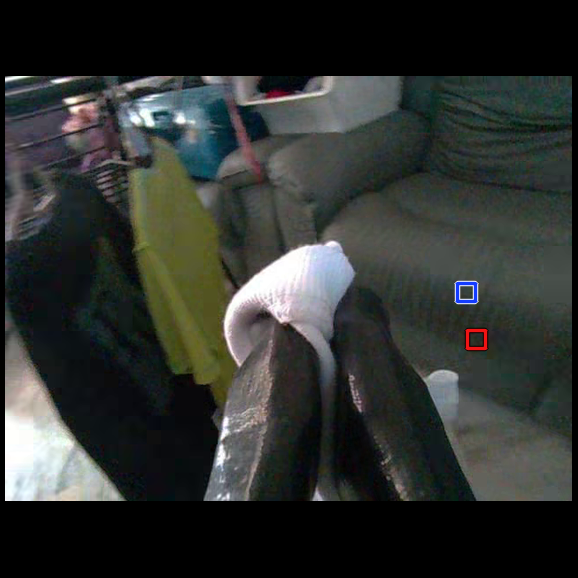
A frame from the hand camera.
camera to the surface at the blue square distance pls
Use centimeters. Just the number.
66.9
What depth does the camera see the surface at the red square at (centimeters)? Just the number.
71.1
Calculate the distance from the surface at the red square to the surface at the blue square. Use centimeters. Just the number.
11.1
